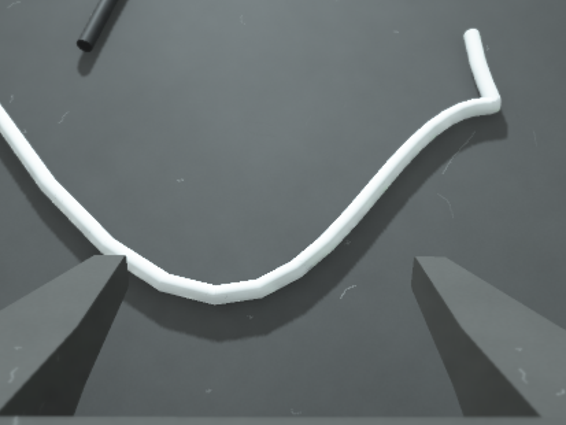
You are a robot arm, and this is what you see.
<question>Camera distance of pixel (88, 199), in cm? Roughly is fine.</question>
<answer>Around 20 cm.</answer>
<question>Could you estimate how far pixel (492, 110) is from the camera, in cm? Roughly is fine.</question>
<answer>Estimated at 20 cm.</answer>
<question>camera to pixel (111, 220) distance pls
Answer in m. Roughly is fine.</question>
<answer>Depth: 0.19 m.</answer>
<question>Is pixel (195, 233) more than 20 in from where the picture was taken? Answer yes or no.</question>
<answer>No</answer>
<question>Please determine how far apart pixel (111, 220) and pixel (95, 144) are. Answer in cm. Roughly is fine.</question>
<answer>Roughly 4 cm in a straight line.</answer>
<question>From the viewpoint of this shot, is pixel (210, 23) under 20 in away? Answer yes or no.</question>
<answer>Yes</answer>
